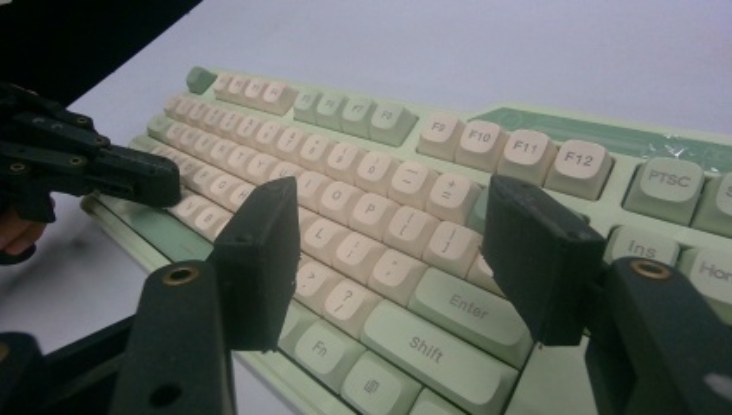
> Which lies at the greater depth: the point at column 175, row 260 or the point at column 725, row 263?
The point at column 175, row 260
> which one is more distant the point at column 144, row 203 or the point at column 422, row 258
The point at column 144, row 203
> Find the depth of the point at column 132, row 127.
Approximately 348 mm
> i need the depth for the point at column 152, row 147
Approximately 252 mm
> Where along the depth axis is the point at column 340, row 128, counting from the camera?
Approximately 198 mm
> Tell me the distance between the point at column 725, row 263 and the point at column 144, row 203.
Approximately 244 mm
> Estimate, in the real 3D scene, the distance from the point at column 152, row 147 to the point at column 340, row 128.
Approximately 142 mm
